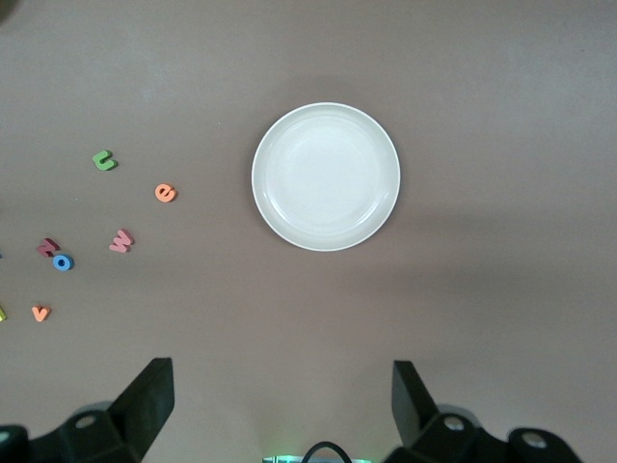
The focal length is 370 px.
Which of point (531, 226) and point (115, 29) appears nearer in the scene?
point (115, 29)

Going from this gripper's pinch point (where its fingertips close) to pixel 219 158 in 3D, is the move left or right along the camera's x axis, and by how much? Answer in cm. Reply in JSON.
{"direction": "left", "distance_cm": 11.6}

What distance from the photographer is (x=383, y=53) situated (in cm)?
47.9

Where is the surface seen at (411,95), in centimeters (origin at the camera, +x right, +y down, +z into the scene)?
(13.3, -18.3, 49.3)

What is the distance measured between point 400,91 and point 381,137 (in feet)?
0.22

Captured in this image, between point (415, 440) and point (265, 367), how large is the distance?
52.8 cm

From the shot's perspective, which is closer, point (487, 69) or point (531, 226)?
point (487, 69)

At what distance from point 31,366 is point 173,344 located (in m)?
0.24

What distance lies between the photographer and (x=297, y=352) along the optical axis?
1.959 feet

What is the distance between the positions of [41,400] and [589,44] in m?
0.98

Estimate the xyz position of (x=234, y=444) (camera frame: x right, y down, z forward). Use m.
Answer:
(-0.133, 0.370, 0.648)

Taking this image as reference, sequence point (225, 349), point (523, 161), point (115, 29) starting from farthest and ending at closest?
point (225, 349)
point (523, 161)
point (115, 29)

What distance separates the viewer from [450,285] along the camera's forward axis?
56.3 cm

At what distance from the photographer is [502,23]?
469 mm

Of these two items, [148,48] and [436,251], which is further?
[436,251]

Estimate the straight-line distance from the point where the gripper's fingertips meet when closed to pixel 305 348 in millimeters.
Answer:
449

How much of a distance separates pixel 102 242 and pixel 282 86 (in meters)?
0.35

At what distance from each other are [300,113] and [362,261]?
22.9cm

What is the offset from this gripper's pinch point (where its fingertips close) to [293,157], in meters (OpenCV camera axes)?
(-0.013, -0.162, 0.346)

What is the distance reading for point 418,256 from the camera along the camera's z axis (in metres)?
0.55

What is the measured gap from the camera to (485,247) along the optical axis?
54.6cm

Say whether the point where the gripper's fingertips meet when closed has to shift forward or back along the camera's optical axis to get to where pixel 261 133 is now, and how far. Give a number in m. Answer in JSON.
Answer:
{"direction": "forward", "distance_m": 0.344}

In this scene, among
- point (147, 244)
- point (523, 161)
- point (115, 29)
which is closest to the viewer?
point (115, 29)

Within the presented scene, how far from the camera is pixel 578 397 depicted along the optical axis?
0.61m

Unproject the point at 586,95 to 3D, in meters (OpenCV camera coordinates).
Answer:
(0.366, -0.182, 0.490)

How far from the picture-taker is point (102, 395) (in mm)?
625

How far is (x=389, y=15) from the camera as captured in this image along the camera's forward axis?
0.47 m
